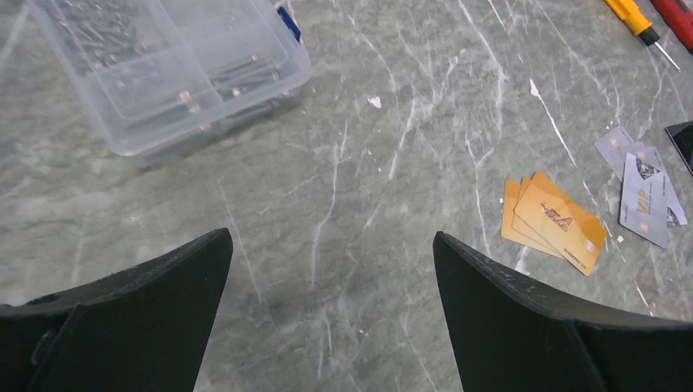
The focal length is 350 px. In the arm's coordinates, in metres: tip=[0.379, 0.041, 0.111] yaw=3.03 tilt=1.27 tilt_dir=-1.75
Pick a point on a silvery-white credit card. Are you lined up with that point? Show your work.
Silvery-white credit card: at (643, 198)
Spot straight below the gripper: (302, 275)
Gap right in the image: about 0.332 m
Gap up in the image: about 0.092 m
Image right, in the arm's axes = (cos(yaw), sin(yaw)) = (cos(3.03), sin(3.03)) = (-0.994, 0.111)
Image up, in the arm's axes = (-sin(yaw), cos(yaw)) = (-0.111, -0.994)
Move = gap right * image right + gap up * image up = 0.332 * (-0.994, 0.111) + 0.092 * (-0.111, -0.994) = (-0.340, -0.055) m
New position = tip + move = (0.379, 0.041) + (-0.340, -0.055) = (0.039, -0.014) m
Distance to move = sqrt((-0.340)^2 + (-0.055)^2) = 0.344 m
Lined up (within 0.02 m)? 0.344 >= 0.02, so no
